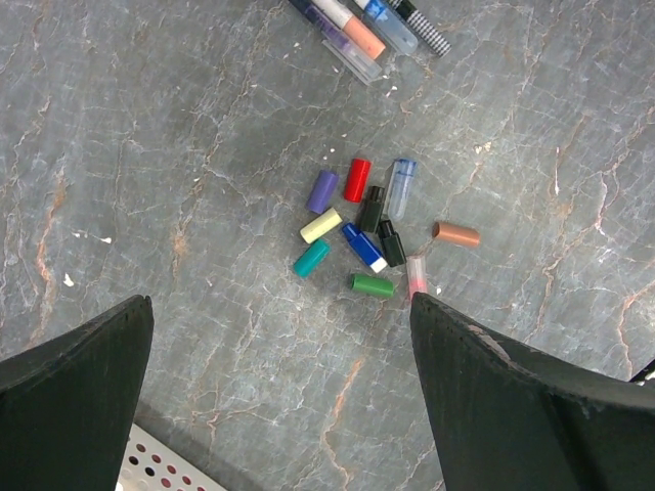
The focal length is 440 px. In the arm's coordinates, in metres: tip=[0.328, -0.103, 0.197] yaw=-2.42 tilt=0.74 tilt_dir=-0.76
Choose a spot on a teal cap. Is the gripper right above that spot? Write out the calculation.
Teal cap: pixel (309, 260)
Going straight down, the gripper lands at: (302, 236)
Gap right in the picture ≈ 0.005 m
Gap up in the picture ≈ -0.018 m
Picture right, in the arm's axes = (cos(yaw), sin(yaw)) = (cos(-2.42), sin(-2.42)) = (-0.751, -0.661)
Picture up, in the arm's axes = (-sin(yaw), cos(yaw)) = (0.661, -0.751)
Move = gap right × picture right + gap up × picture up = 0.005 × (-0.751, -0.661) + (-0.018) × (0.661, -0.751) = (-0.016, 0.010) m
Goal = tip + move = (0.328, -0.103) + (-0.016, 0.010) = (0.312, -0.093) m
Distance to move = √((-0.016)² + 0.010²) = 0.019 m
Lined up (within 0.02 m)? 0.019 < 0.02, so yes
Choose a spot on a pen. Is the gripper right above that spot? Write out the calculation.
Pen: pixel (340, 45)
Going straight down, the gripper lands at: (302, 236)
Gap right in the picture ≈ 0.027 m
Gap up in the picture ≈ 0.132 m
Picture right, in the arm's axes = (cos(yaw), sin(yaw)) = (cos(-2.42), sin(-2.42)) = (-0.751, -0.661)
Picture up, in the arm's axes = (-sin(yaw), cos(yaw)) = (0.661, -0.751)
Move = gap right × picture right + gap up × picture up = 0.027 × (-0.751, -0.661) + 0.132 × (0.661, -0.751) = (0.067, -0.117) m
Goal = tip + move = (0.328, -0.103) + (0.067, -0.117) = (0.395, -0.220) m
Distance to move = √(0.067² + (-0.117)²) = 0.135 m
Lined up (within 0.02 m)? 0.135 ≥ 0.02, so no
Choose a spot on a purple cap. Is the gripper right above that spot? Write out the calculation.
Purple cap: pixel (328, 179)
Going straight down, the gripper lands at: (302, 236)
Gap right in the picture ≈ 0.019 m
Gap up in the picture ≈ 0.041 m
Picture right, in the arm's axes = (cos(yaw), sin(yaw)) = (cos(-2.42), sin(-2.42)) = (-0.751, -0.661)
Picture up, in the arm's axes = (-sin(yaw), cos(yaw)) = (0.661, -0.751)
Move = gap right × picture right + gap up × picture up = 0.019 × (-0.751, -0.661) + 0.041 × (0.661, -0.751) = (0.013, -0.043) m
Goal = tip + move = (0.328, -0.103) + (0.013, -0.043) = (0.341, -0.146) m
Distance to move = √(0.013² + (-0.043)²) = 0.045 m
Lined up (within 0.02 m)? 0.045 ≥ 0.02, so no
